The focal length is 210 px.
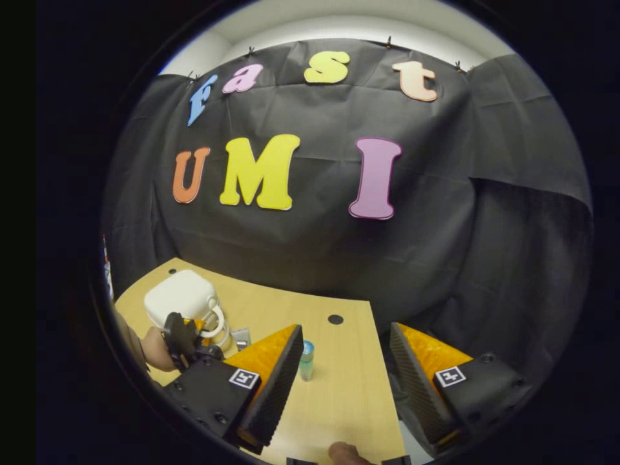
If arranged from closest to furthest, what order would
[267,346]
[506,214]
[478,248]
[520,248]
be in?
[267,346] → [520,248] → [506,214] → [478,248]

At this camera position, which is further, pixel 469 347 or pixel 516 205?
pixel 469 347

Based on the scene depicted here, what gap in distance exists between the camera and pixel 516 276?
0.41 metres

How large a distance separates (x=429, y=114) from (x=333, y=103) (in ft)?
1.28

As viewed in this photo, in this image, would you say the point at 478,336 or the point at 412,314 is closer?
the point at 478,336

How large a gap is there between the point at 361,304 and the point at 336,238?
31.6cm

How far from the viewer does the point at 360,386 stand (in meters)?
0.35

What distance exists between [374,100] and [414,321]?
1120 millimetres

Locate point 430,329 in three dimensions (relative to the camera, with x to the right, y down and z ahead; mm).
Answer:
(581, 562, 771)

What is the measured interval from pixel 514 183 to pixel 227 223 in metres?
1.17

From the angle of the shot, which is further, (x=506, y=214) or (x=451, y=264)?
(x=451, y=264)

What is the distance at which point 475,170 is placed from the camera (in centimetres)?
59.6

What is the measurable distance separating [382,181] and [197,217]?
0.86 metres

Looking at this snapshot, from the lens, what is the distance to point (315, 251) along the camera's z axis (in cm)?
75.5

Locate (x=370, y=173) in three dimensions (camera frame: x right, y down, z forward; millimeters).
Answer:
(201, -233, 645)

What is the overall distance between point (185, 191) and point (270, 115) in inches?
23.56

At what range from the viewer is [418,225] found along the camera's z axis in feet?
2.25

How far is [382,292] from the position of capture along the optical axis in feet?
2.48

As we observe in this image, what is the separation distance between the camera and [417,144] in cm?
60.3

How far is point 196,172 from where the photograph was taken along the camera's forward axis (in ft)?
2.80

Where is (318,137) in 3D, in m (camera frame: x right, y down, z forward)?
(0.015, -0.397, 0.675)

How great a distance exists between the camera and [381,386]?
337mm

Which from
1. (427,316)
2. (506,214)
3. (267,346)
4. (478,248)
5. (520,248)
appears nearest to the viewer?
(267,346)
